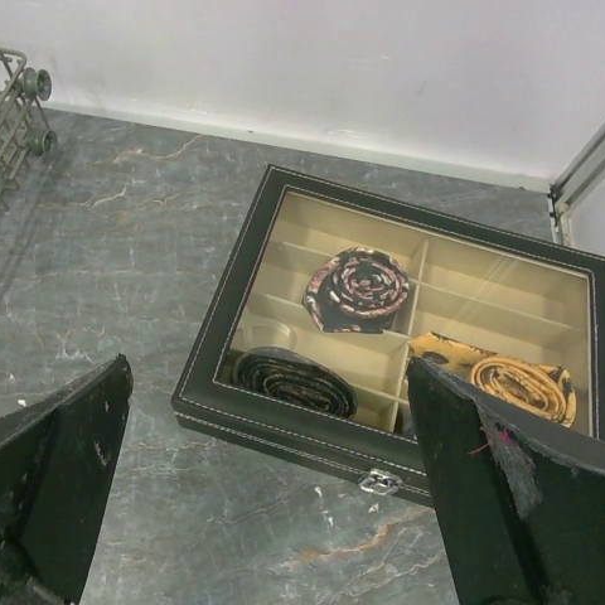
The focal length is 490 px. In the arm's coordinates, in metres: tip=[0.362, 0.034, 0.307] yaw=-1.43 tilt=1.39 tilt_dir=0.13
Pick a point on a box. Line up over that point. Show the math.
Box: pixel (345, 284)
Going straight down, the gripper lands at: (249, 507)
Offset right in the image ≈ 0.077 m
Offset up in the image ≈ 0.169 m
Image right, in the arm's axes = (cos(yaw), sin(yaw)) = (cos(-1.43), sin(-1.43)) = (0.140, -0.990)
Image up, in the arm's axes = (-sin(yaw), cos(yaw)) = (0.990, 0.140)
Move = offset right × image right + offset up × image up = 0.077 × (0.140, -0.990) + 0.169 × (0.990, 0.140) = (0.178, -0.053) m
New position = tip + move = (0.362, 0.034) + (0.178, -0.053) = (0.540, -0.019) m
Length of the move = √(0.178² + (-0.053)²) = 0.186 m
Already lined up (within 0.02 m)? 0.186 ≥ 0.02, so no
